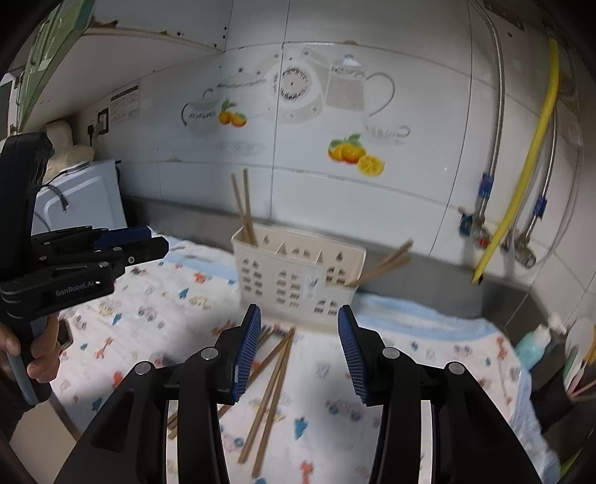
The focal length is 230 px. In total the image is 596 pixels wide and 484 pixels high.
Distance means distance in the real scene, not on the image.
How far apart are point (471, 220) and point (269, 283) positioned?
1.215 feet

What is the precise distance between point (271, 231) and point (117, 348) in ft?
1.131

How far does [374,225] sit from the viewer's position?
1.341 ft

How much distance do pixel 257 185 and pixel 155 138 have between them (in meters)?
0.317

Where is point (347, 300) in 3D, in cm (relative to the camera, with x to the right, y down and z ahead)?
(7.4, 6.9, 32.7)

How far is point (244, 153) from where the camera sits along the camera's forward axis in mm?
410

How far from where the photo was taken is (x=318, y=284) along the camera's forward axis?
0.317m

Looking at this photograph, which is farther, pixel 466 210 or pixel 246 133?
pixel 246 133

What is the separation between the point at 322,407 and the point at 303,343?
115 millimetres

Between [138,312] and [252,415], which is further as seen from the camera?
[138,312]

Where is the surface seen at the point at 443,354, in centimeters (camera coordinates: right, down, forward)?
(26.8, 18.6, 32.8)

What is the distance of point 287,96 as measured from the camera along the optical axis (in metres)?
0.332

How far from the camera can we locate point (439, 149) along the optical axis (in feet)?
0.987

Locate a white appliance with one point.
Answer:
[78, 201]

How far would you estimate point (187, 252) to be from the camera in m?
0.506

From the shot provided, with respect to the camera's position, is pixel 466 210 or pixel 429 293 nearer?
pixel 466 210

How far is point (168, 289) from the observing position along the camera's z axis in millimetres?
418

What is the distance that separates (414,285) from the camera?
1.356 ft
